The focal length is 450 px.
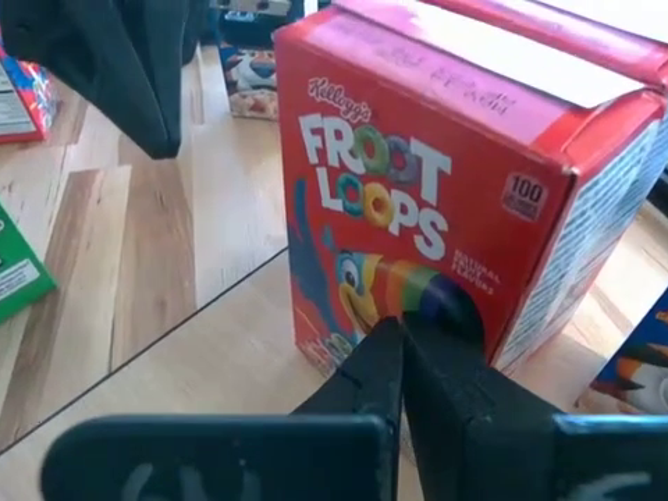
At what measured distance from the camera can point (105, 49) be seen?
0.161 meters

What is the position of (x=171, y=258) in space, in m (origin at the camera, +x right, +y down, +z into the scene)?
(-0.099, 0.005, 0.286)

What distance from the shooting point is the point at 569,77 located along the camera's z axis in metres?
0.081

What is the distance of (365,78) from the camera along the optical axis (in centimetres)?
8.6

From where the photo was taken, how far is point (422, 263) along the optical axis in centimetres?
10.0

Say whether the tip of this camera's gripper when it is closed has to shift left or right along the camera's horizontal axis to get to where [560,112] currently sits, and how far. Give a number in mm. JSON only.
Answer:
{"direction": "right", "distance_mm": 21}

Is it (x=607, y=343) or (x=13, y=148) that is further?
(x=13, y=148)

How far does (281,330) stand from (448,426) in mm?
133

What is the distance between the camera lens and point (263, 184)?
33.7 cm

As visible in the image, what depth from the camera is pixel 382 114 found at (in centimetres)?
8.8

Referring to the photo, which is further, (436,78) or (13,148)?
(13,148)

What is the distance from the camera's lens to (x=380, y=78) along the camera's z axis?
8.4cm

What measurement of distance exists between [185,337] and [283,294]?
1.75 inches

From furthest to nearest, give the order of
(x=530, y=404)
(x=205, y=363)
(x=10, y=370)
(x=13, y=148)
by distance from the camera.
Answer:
(x=13, y=148) → (x=10, y=370) → (x=205, y=363) → (x=530, y=404)

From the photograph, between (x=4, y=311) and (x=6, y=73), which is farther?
(x=6, y=73)

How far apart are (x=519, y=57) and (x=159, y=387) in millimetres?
162

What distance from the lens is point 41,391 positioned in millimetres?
224

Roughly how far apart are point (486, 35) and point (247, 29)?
18.6 cm

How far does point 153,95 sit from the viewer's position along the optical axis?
0.167 metres

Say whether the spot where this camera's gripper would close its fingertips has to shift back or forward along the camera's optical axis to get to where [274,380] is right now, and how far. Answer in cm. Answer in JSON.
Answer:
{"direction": "forward", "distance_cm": 6.7}

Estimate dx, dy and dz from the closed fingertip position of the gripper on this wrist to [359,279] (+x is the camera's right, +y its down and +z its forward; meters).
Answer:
(-0.010, -0.011, 0.013)

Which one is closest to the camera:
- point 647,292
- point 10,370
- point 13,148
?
point 10,370

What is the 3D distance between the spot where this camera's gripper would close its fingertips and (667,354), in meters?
0.079

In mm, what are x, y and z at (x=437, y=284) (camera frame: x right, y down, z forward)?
(23, 7, 98)

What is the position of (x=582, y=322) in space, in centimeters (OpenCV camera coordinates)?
(14.0, 4.0, 24.7)

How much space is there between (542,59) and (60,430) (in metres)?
0.188

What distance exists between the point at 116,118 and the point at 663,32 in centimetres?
16.5
